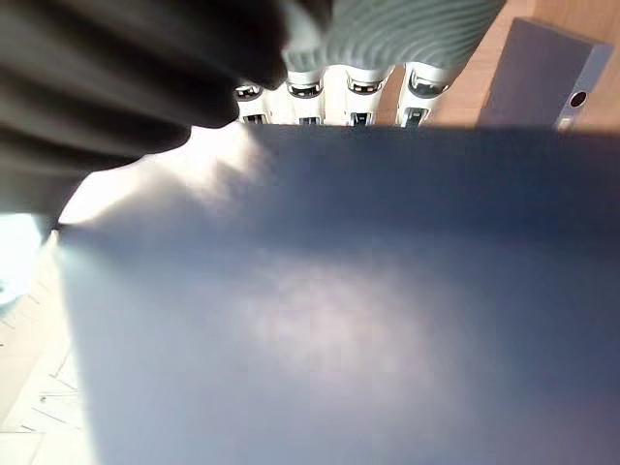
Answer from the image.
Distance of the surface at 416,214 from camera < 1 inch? Nope.
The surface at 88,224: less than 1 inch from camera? Nope.
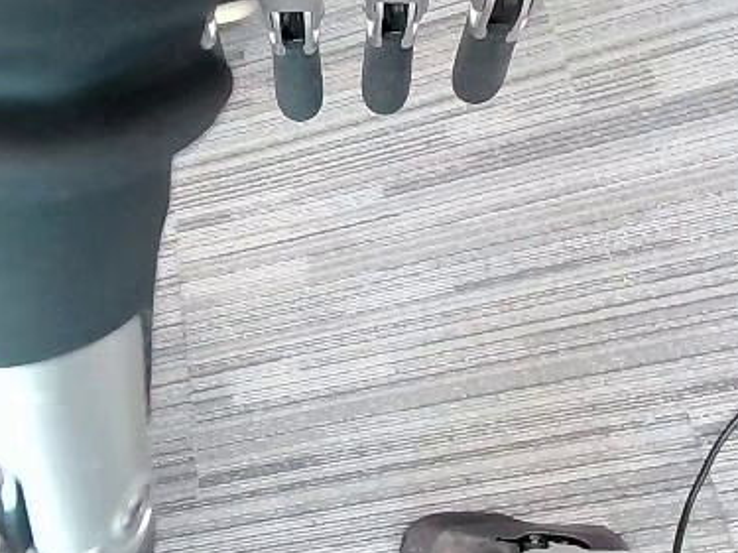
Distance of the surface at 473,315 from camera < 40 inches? Yep.
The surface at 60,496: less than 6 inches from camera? Yep.
